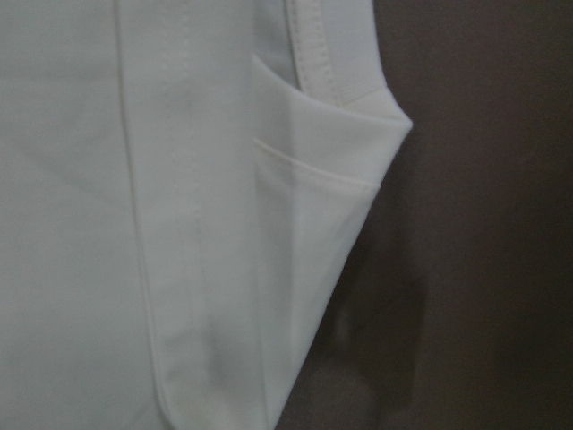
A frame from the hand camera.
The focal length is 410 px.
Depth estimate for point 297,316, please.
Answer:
Point 297,316 sits about 5.5 in away.
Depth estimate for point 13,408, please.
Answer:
Point 13,408 sits about 5.1 in away.
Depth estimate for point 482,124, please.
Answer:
Point 482,124 sits about 5.8 in away.
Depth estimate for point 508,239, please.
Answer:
Point 508,239 sits about 6.1 in away.
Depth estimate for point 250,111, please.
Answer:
Point 250,111 sits about 5.0 in away.
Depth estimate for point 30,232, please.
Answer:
Point 30,232 sits about 4.8 in away.
